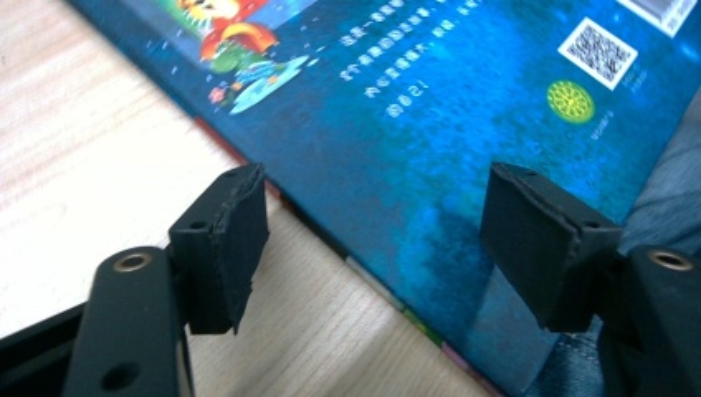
Identify whichever of the spot at (187, 194) and the round green seal @ (569, 100) lies farther from the camera.
=> The round green seal @ (569, 100)
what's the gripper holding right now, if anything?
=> it isn't holding anything.
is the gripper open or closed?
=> it's open
Is the spot at (447, 358) less than 40 mm from the camera? Yes or no?
=> No
What distance separates the spot at (498, 331) from the camera?
=> 97 mm
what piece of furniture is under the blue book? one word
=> table
